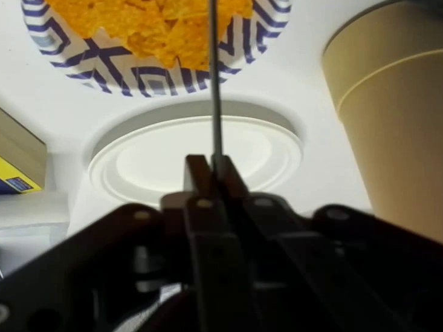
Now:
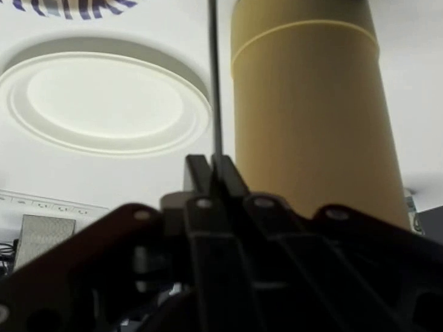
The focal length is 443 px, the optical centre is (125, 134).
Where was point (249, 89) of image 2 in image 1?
[371, 130]
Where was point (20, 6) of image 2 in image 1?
[129, 93]
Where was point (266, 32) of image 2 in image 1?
[375, 72]
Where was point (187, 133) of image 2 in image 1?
[278, 174]
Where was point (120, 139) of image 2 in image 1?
hidden
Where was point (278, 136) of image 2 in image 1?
[423, 173]
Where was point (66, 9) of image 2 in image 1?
[172, 87]
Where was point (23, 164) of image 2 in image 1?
hidden
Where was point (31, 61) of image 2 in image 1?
[126, 136]
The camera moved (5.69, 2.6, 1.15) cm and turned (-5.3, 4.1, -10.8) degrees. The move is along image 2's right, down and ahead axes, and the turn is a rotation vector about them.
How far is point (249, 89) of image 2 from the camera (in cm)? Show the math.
Same point in image 1: (371, 130)
Lens distortion: small
Corrected for the turn = (371, 130) rotated by (5.3, -4.1, 10.8) degrees = (332, 132)
Parallax in x = 332 - 249 = 83 px
Pixels from centre = 332 - 125 = 207 px
Depth = (focal length × move right - pixels from centre × move ahead) / parallax = (443 × 5.69 - 207 × 1.15) / 83 = (2520.67 - 238.05) / 83 = 2282.62 / 83 = 27.5 cm
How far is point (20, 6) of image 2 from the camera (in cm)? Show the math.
Same point in image 1: (129, 93)
Lens distortion: small
Corrected for the turn = (129, 93) rotated by (5.3, -4.1, 10.8) degrees = (109, 50)
Parallax in x = 109 - 20 = 89 px
Pixels from centre = 109 - 125 = -16 px
Depth = (focal length × move right - pixels from centre × move ahead) / parallax = (443 × 5.69 - (-16) × 1.15) / 89 = (2520.67 - (-18.4)) / 89 = 2539.07 / 89 = 28.5 cm
